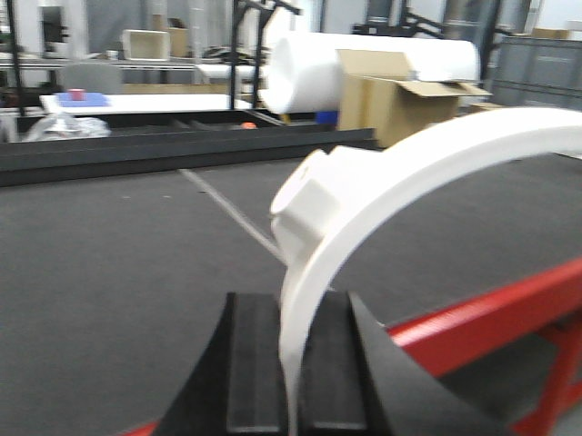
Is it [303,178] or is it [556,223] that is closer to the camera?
[303,178]

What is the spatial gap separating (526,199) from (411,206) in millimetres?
340

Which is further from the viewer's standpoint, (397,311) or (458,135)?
(397,311)

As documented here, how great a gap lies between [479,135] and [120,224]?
0.959 meters

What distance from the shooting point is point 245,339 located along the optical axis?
0.093m

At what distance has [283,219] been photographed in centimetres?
10.8

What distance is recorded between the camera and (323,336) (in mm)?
97

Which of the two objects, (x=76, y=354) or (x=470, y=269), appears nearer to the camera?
(x=76, y=354)

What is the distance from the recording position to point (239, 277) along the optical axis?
81.1cm

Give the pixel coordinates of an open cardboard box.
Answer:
(400,104)

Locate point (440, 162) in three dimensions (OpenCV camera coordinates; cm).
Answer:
(3.2, -0.9, 9.7)

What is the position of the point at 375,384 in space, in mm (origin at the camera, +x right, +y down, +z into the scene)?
(14, 31, 77)

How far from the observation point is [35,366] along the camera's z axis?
1.903 feet

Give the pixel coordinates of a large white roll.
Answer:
(307, 74)

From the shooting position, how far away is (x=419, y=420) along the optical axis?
0.222ft

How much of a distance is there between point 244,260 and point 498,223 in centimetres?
64.2

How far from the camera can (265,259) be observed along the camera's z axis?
0.892 metres

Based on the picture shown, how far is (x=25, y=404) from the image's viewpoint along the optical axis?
20.64 inches

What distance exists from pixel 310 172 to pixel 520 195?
54.67 inches
